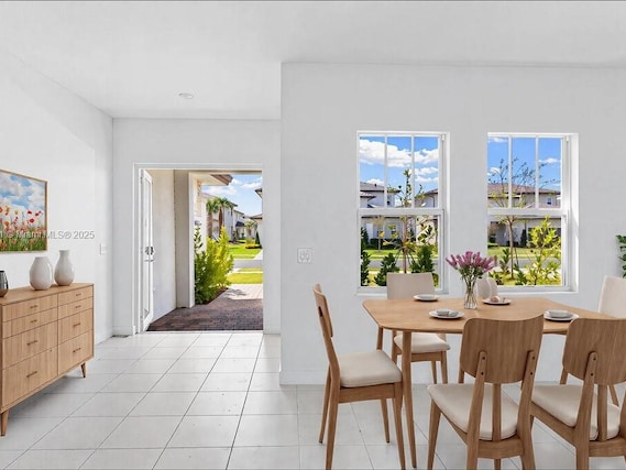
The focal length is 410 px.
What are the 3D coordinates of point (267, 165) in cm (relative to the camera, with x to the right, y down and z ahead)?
(-58, -88, 526)

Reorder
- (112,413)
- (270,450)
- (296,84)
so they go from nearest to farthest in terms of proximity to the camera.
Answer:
(270,450) → (112,413) → (296,84)

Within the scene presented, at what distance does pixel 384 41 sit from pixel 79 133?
3264 mm

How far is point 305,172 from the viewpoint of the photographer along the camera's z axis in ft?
11.7

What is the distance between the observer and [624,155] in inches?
148

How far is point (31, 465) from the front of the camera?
7.45 feet

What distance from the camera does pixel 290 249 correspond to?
3577 mm

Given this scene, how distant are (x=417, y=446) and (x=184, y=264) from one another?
18.4 ft

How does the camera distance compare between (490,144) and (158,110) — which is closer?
(490,144)

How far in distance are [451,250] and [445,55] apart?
1.65m

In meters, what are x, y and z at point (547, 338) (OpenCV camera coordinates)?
(2.07, 0.91, 3.68)

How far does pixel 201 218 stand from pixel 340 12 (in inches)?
295

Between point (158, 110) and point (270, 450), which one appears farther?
point (158, 110)

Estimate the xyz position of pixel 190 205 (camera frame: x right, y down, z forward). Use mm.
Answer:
(-2150, -523, 7225)

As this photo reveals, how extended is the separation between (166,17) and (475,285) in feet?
9.21

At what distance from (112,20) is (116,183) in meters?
2.64

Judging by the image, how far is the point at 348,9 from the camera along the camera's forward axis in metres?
2.76

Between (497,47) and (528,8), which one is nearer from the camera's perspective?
(528,8)

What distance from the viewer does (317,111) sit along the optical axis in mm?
3587

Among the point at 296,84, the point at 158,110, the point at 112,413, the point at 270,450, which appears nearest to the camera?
the point at 270,450

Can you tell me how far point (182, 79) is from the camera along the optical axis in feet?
12.9

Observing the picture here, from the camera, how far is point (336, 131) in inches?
142

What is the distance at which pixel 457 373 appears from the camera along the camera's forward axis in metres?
3.66
